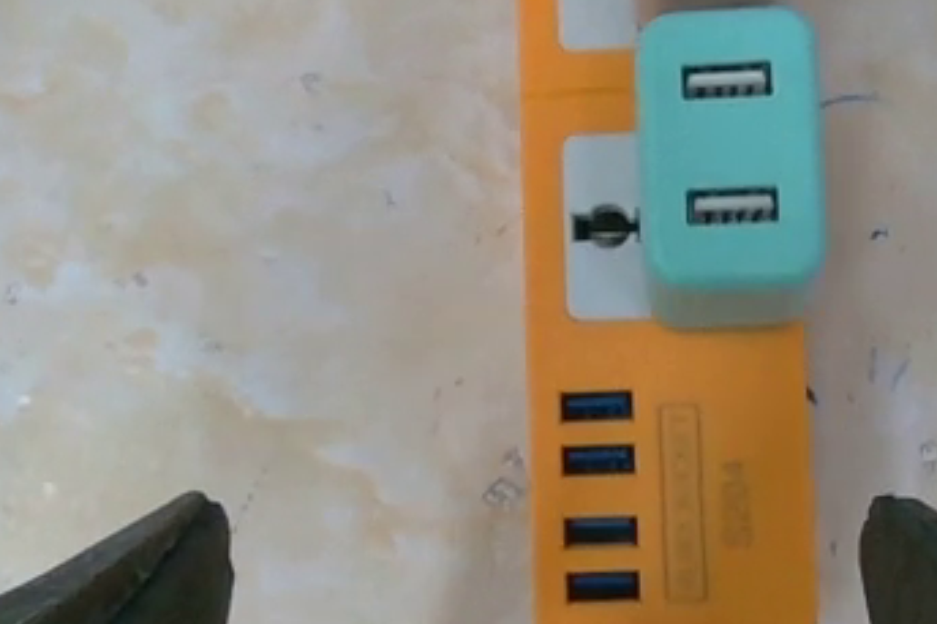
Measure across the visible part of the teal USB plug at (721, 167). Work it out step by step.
Actual span ≈ 2.5 cm
Endpoints: (641, 171), (821, 164)
Span in pixels = √((821 − 641)² + (171 − 164)²) = 180 px
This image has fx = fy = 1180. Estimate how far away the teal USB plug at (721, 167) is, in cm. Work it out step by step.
Depth = focal length × actual span ÷ span in pixels = 1180 × 2.5 ÷ 180 = 16.4 cm
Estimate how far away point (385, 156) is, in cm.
24.6
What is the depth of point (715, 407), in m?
0.20
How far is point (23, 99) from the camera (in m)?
0.25
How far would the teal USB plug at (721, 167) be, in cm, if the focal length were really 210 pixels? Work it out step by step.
Depth = focal length × actual span ÷ span in pixels = 210 × 2.5 ÷ 180 = 2.9 cm
